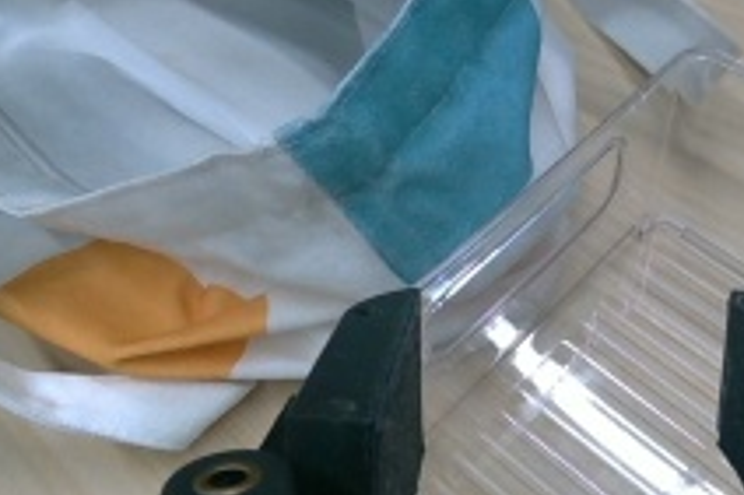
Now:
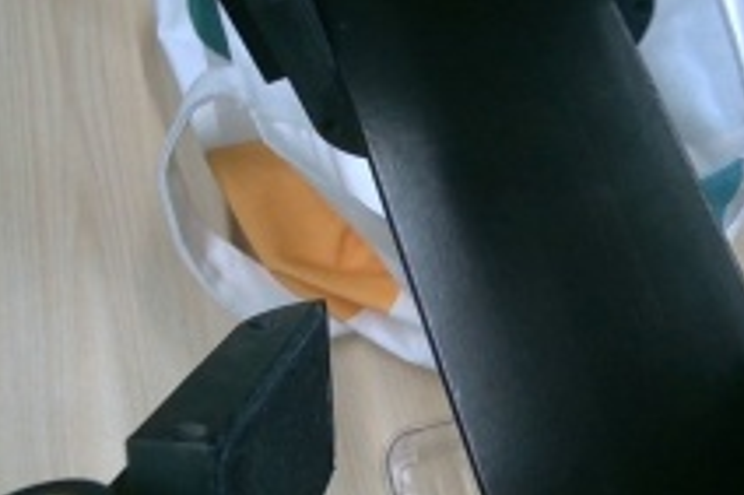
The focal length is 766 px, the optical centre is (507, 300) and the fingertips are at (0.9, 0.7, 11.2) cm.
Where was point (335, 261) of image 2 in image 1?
[185, 322]
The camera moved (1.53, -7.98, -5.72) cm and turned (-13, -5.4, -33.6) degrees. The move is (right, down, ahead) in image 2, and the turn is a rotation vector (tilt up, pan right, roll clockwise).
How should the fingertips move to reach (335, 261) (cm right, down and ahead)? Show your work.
In image 1: (185, 322)
Lens distortion: small
With the camera's turn undone = (185, 322) rotated by (13, 5.4, 33.6) degrees = (343, -8)
Disparity in y = -8 - 261 = -269 px
Pixels from centre = -8 - 300 = -308 px
Depth = (focal length · move down - pixels from centre · move ahead) / disparity = (766 · (-7.98) - (-308) · (-5.72)) / (-269) = (-6112.68 - 1761.76) / (-269) = -7874.44 / (-269) = 29.3 cm
Right of the camera = (x - centre x) · depth / focal length = (335 - 507) · 29.3 / 766 = -6.6 cm
Down from the camera = (y - centre y) · depth / focal length = (261 - 300) · 29.3 / 766 = -1.5 cm
From the fingertips = (right, down, depth) - fingertips = (-6.6, -1.5, 29.3) - (0.9, 0.7, 11.2) = (-7.5, -2.2, 18.1) cm
Between the fingers? no
